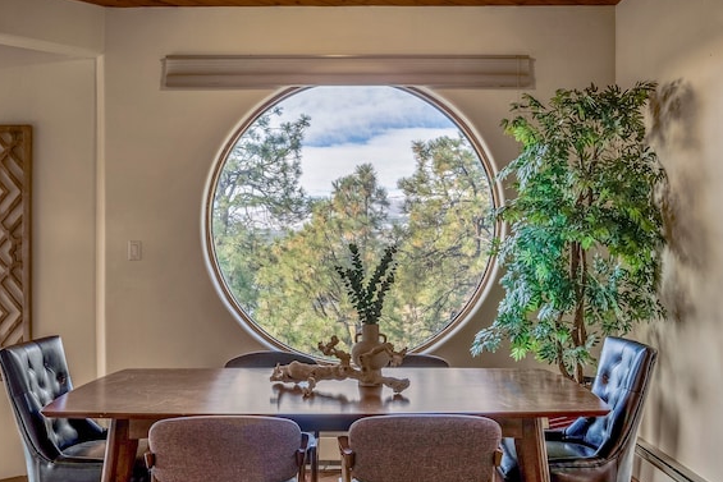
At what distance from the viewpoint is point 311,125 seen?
3860 millimetres

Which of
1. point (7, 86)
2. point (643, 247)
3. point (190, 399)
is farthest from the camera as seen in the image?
point (7, 86)

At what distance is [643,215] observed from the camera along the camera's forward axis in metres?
2.94

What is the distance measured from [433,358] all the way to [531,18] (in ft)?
6.66

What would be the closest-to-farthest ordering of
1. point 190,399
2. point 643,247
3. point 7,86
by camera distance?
point 190,399
point 643,247
point 7,86

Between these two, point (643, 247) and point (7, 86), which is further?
point (7, 86)

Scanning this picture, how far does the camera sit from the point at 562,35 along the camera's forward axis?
3726 millimetres

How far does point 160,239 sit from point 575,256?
2199 mm

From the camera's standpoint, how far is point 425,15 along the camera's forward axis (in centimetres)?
371

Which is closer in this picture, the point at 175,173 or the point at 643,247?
the point at 643,247

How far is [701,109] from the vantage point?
284 cm

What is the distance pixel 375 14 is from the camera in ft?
12.1

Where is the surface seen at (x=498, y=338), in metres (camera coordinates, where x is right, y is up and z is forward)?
(0.67, -0.47, 3.22)

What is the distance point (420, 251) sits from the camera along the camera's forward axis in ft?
12.6

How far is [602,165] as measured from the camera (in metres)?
3.07

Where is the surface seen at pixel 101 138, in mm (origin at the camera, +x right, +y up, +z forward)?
(-1444, 569, 3649)

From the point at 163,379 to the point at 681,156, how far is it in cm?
244

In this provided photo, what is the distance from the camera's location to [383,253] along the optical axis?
3836mm

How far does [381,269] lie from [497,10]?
6.76ft

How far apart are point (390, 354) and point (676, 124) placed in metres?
1.78

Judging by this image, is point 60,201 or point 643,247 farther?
point 60,201

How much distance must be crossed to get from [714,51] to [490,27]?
130cm

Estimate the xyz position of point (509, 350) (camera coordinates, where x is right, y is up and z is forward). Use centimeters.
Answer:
(82, -61, 363)
